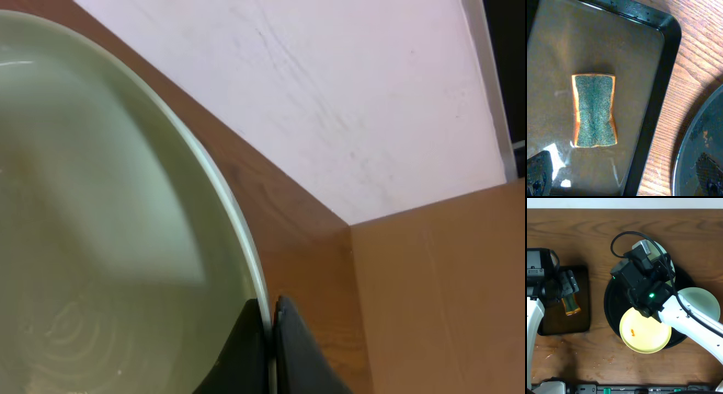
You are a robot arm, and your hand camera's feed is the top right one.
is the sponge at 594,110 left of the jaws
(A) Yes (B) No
A
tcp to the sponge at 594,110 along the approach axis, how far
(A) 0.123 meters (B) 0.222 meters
A
